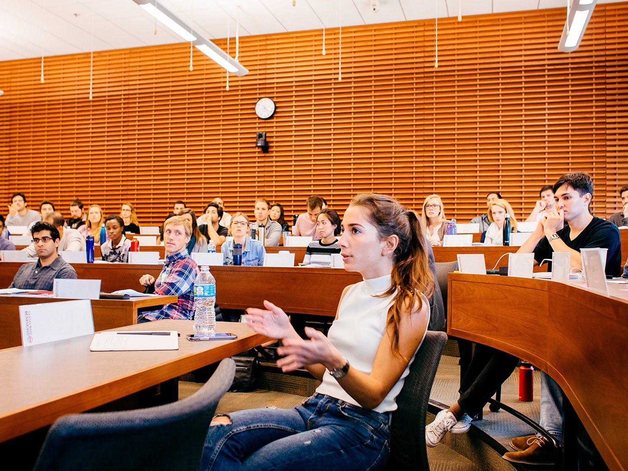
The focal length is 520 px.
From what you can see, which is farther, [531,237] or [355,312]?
[531,237]

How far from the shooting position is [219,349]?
1680 millimetres

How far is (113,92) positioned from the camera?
899 centimetres

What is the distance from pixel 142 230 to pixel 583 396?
6.65 meters

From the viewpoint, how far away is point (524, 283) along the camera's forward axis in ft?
7.13

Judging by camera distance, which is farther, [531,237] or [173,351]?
[531,237]

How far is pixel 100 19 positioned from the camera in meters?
7.72

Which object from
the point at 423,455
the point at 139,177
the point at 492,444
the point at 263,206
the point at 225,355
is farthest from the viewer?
the point at 139,177

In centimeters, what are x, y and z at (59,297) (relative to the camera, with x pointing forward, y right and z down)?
(260, -128, 31)

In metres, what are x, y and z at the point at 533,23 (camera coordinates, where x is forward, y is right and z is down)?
(7.11, 3.03, -2.93)

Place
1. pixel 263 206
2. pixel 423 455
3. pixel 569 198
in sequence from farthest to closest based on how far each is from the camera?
pixel 263 206, pixel 569 198, pixel 423 455

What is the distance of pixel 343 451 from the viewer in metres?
1.34

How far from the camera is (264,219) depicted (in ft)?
22.6

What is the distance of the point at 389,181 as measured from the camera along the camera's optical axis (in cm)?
767

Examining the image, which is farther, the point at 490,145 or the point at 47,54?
the point at 47,54

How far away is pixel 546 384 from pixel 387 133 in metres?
5.68

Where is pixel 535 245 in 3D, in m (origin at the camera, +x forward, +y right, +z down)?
(3.29, 1.42, 0.07)

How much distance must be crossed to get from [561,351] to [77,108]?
30.8 ft

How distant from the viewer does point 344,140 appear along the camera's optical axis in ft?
25.9

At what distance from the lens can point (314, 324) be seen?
16.2 ft

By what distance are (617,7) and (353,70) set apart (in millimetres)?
3617

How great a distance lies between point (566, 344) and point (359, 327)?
65cm

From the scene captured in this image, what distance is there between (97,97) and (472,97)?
20.7 feet
